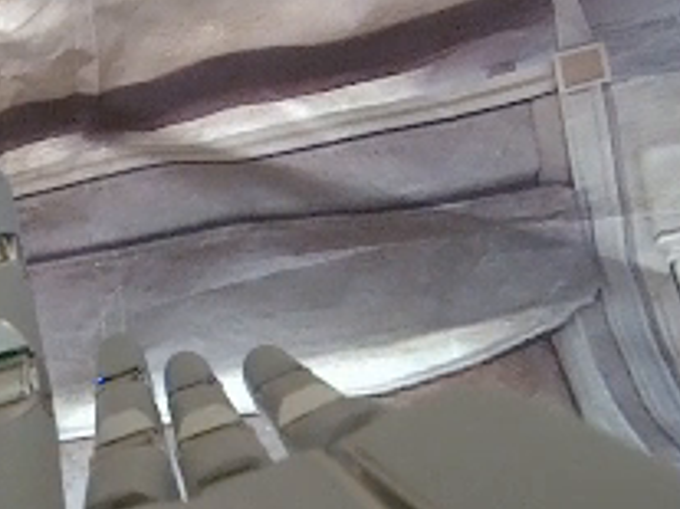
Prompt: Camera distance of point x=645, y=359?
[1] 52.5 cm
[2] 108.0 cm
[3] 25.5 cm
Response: [1] 52.5 cm

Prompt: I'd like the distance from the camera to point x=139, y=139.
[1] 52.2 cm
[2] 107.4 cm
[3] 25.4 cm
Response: [1] 52.2 cm

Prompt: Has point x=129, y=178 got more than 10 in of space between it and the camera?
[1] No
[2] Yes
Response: [2] Yes

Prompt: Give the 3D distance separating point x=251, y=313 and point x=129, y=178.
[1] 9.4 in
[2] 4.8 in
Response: [2] 4.8 in

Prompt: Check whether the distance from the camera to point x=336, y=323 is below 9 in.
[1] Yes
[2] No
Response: [2] No

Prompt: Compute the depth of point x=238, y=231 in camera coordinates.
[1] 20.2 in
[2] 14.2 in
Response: [1] 20.2 in

